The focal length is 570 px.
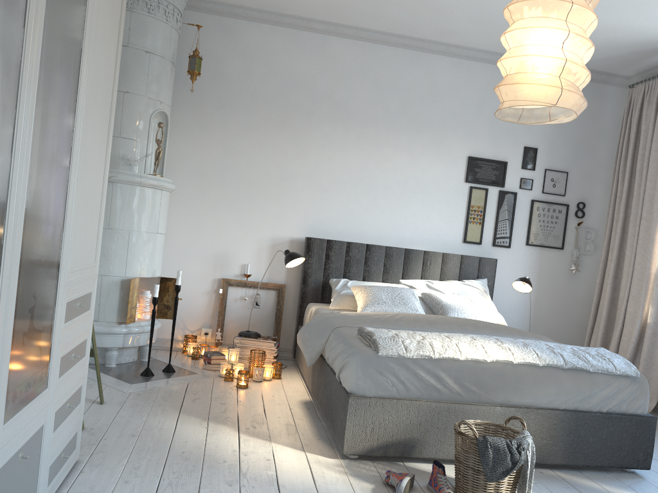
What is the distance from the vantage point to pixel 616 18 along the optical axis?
402 cm

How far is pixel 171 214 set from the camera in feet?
15.2

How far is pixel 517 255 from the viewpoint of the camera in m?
5.14

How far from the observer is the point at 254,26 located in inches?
184

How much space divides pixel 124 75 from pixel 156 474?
2.69 meters

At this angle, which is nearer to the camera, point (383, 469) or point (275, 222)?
point (383, 469)

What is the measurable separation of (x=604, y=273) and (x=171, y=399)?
3747 mm

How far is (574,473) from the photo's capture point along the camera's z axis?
9.48ft

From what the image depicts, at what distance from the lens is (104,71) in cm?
212

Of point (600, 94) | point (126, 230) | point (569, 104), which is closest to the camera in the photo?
point (569, 104)

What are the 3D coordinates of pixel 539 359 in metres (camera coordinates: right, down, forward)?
(1.06, 0.52, 2.87)

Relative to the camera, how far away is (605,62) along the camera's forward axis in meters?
4.87

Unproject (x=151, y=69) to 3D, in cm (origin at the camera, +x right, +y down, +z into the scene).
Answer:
(-122, -130, 392)

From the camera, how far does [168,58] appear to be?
4036 mm

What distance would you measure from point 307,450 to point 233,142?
2762mm

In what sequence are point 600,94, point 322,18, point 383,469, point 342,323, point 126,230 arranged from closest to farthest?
point 383,469
point 342,323
point 126,230
point 322,18
point 600,94

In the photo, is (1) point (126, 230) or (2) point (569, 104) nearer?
(2) point (569, 104)

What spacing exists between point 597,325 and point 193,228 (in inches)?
139

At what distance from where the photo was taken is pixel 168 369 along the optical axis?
12.9 ft

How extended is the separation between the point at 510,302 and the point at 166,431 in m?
3.41

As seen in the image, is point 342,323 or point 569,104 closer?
point 569,104

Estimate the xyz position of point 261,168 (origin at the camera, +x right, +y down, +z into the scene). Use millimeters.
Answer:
(-563, -735, 4730)

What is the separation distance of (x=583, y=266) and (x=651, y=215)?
89 centimetres
